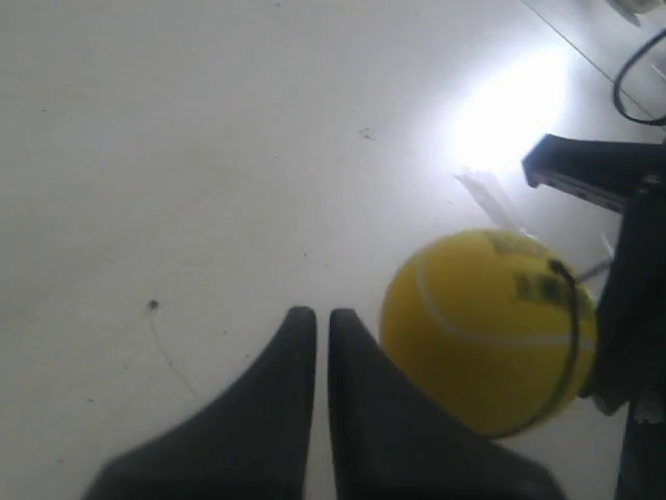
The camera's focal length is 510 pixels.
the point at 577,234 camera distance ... 37.5 cm
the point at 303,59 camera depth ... 33.7 cm
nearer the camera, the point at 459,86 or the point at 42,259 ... the point at 42,259
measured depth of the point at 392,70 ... 39.0 cm
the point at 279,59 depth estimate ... 32.3 cm
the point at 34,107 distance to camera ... 21.5 cm
